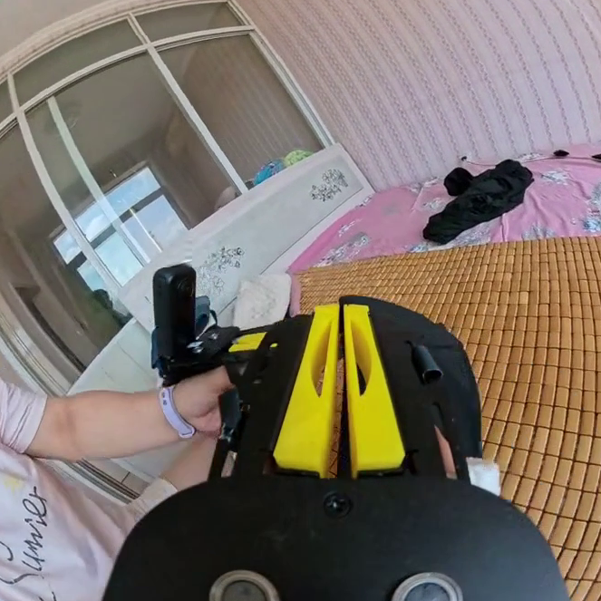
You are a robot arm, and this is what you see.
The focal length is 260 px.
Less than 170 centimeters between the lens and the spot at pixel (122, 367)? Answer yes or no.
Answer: yes
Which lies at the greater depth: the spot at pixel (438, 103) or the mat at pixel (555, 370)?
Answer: the spot at pixel (438, 103)
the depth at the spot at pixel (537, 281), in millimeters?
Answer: 435 millimeters
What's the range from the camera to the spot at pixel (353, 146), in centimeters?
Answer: 192.5 centimeters
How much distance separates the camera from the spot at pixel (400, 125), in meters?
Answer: 1.544 meters
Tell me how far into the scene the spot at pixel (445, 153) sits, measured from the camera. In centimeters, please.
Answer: 146.0 centimeters
